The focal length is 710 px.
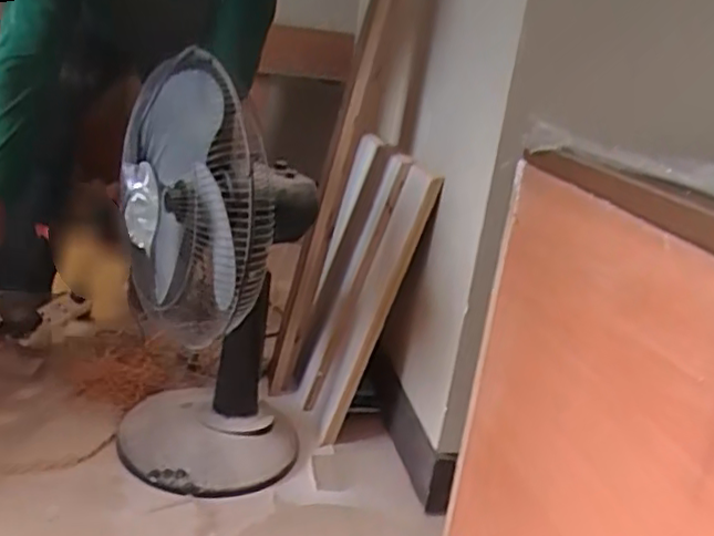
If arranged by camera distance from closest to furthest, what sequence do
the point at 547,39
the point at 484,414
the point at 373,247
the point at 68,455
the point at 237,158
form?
the point at 484,414 < the point at 237,158 < the point at 547,39 < the point at 68,455 < the point at 373,247

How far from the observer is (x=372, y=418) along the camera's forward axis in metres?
1.31

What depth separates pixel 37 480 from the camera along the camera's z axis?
1.05 m

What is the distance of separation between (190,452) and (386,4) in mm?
770

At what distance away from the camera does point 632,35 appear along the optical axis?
109.0cm

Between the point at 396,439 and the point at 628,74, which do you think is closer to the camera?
the point at 628,74

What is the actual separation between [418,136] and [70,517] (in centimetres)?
85.3

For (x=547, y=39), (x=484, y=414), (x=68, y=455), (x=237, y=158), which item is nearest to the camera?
(x=484, y=414)

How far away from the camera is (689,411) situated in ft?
1.43

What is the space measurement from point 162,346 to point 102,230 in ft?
0.87

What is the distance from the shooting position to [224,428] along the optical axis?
3.700 feet

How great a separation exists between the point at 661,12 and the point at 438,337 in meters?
0.63

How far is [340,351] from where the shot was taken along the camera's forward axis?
128.9 cm

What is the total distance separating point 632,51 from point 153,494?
3.246 ft

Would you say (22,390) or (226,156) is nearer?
(226,156)

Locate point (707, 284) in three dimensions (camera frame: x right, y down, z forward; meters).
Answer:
(0.207, 0.009, 0.428)

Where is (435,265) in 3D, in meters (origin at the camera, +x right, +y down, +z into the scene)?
(0.133, -0.005, 1.216)

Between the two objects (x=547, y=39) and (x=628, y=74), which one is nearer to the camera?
(x=547, y=39)

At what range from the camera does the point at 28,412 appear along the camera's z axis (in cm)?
121.3

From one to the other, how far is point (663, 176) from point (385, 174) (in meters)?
0.74

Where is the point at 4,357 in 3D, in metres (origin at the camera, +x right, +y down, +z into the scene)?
(-0.650, 0.165, 1.287)

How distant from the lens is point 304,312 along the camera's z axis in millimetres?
1367

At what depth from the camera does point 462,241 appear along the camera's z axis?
1.17 meters
